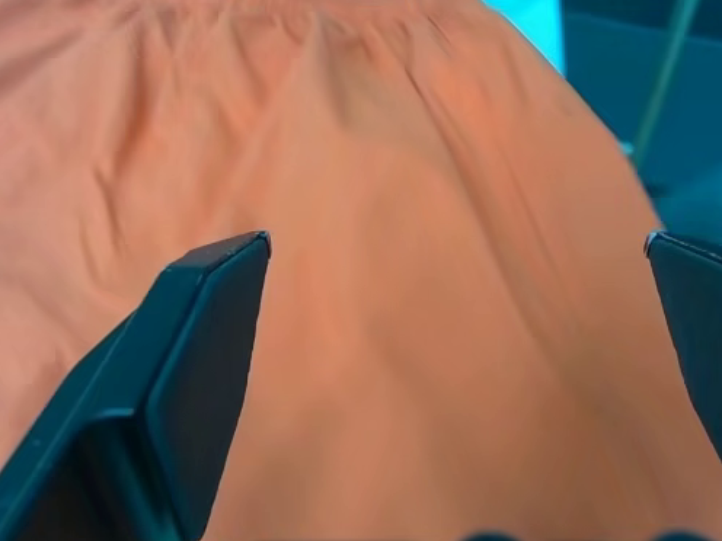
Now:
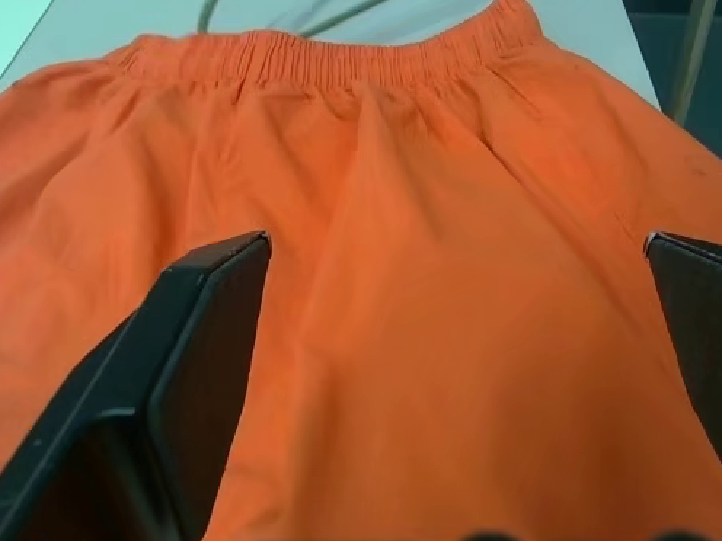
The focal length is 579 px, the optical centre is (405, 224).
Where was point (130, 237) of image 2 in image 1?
[103, 111]
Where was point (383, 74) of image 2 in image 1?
[338, 11]
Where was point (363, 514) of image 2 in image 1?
hidden
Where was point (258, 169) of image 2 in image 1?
[219, 72]
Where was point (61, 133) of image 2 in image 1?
[59, 27]
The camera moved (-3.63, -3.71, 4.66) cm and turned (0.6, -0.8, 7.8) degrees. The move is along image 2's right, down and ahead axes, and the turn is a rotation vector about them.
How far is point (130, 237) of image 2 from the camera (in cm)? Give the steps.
Same point in image 1: (103, 111)
Lens distortion: small
Corrected for the turn = (103, 111) rotated by (-0.6, 0.8, -7.8) degrees = (102, 159)
Shift in y = 159 - 237 = -78 px
Pixels from centre = 159 - 224 = -65 px
Depth = (focal length × move down - pixels from centre × move ahead) / shift = (579 × (-3.71) - (-65) × 4.66) / (-78) = (-2148.09 - (-302.9)) / (-78) = -1845.19 / (-78) = 23.7 cm
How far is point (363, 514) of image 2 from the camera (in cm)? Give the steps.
Same point in image 1: hidden, so can't triangulate
Depth by eye ≈ 15.0 cm
